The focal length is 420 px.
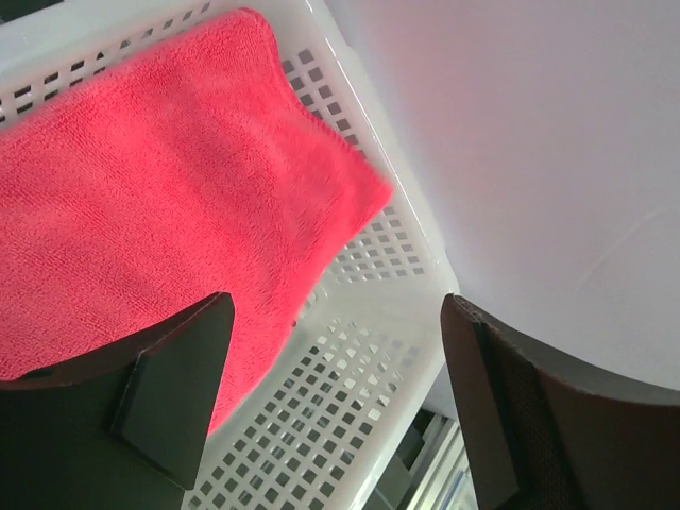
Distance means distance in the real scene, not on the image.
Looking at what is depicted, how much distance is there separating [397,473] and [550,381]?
1.333 ft

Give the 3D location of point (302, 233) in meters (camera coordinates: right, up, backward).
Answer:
(-0.022, 0.012, -0.236)

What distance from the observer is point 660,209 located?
19.3 cm

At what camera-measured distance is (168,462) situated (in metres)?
0.098

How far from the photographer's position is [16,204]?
0.521ft

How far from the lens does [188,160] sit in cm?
20.0

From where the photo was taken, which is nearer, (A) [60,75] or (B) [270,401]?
(A) [60,75]

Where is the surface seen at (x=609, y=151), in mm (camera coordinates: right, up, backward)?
(122, 47, -188)

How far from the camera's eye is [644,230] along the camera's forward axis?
0.203 meters

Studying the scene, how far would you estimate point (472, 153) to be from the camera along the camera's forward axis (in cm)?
23.2

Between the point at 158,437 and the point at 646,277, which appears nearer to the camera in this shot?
the point at 158,437

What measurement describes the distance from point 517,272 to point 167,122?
0.741 ft

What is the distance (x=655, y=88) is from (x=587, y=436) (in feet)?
0.526

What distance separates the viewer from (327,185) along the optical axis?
237 mm

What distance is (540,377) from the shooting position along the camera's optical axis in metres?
0.079

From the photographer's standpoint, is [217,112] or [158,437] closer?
[158,437]

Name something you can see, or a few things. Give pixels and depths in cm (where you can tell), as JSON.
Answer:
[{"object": "folded pink-red towel", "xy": [159, 181], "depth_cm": 19.3}, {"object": "white mesh basket", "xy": [351, 405]}]

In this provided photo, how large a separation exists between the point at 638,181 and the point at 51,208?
25.5 centimetres
